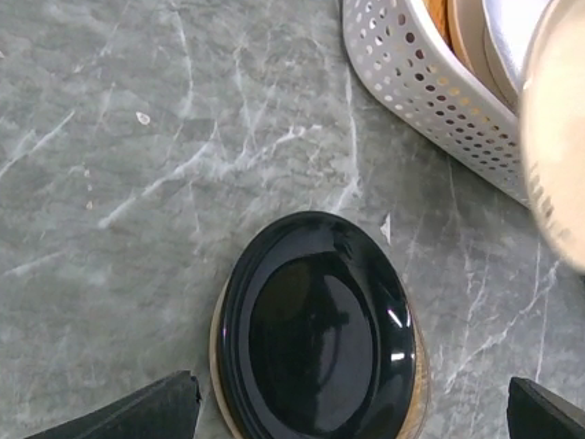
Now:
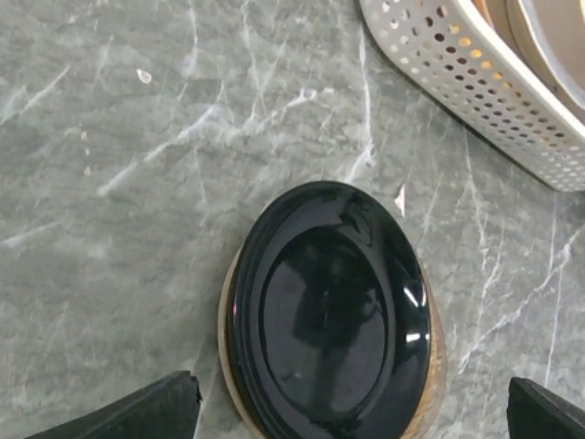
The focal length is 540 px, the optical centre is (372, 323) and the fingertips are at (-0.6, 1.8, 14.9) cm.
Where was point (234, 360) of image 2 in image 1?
[225, 379]
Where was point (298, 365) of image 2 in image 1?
[286, 383]
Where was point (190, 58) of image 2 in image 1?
[185, 100]
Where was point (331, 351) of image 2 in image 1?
[318, 370]
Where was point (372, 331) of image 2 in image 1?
[359, 351]
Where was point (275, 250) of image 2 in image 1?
[264, 275]
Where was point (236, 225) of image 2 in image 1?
[229, 253]
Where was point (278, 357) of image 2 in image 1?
[267, 375]
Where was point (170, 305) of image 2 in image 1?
[166, 328]
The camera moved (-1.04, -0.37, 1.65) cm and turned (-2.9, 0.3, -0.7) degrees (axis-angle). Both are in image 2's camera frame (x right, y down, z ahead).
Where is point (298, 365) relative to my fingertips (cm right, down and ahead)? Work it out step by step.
Same point in image 1: (286, 383)
Lens distortion: small
With the camera's turn undone = (286, 383) rotated by (2.9, -0.3, 0.7) degrees = (283, 354)
Parallax in x = 283 - 298 = -15 px
Pixels from centre = 283 - 372 = -89 px
Depth = (focal length * move right - pixels from centre * move ahead) / parallax = (540 * (-1.04) - (-89) * 1.65) / (-15) = (-561.6 - (-146.85)) / (-15) = -414.75 / (-15) = 27.6 cm
Right of the camera = (x - centre x) * depth / focal length = (298 - 372) * 27.6 / 540 = -3.8 cm
Down from the camera = (y - centre y) * depth / focal length = (365 - 323) * 27.6 / 540 = 2.1 cm
From the fingertips = (right, down, depth) - fingertips = (-3.8, 2.1, 27.6) - (-0.6, 1.8, 14.9) = (-3.2, 0.3, 12.7) cm
Would closing now pinch that exact spot? no
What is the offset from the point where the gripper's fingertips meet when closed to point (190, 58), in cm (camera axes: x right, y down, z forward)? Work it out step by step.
Same point in image 1: (185, 100)
Lens distortion: small, but the parallax is too slight for a reliable depth
Depth by eye ≈ 27.6 cm
Right of the camera ≈ -9.5 cm
Down from the camera ≈ -13.7 cm
From the fingertips = (right, down, depth) - fingertips = (-9.5, -13.7, 27.6) - (-0.6, 1.8, 14.9) = (-8.9, -15.5, 12.7) cm
Would closing now pinch that exact spot? no
